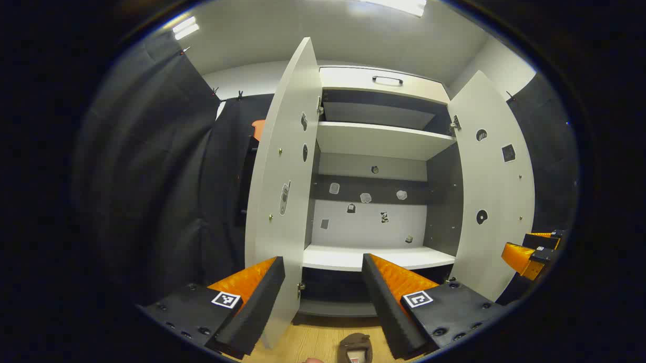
Tell me how far into the scene pixel (x=423, y=207) sits, measured from the camera. Answer in metres. Digits only. -> 0.648
The open shoe cabinet at (x=379, y=199) — depth? Answer in metres. Digits only. -> 0.669
Compute the depth of pixel (x=196, y=105) in camera coordinates. Answer in metres. Digits only. -> 0.763
Between pixel (x=237, y=113) and pixel (x=388, y=136), which is at greater depth? -> pixel (x=237, y=113)
Which one is more in the foreground, pixel (x=292, y=127) or pixel (x=326, y=85)? -> pixel (x=292, y=127)
Roughly how far is the open shoe cabinet at (x=379, y=199) from pixel (x=196, y=105) in the actual scene? Answer in metres. Digits only. -> 1.259
What depth does the camera see pixel (x=448, y=187) at? Answer in metres. Digits only. -> 0.491
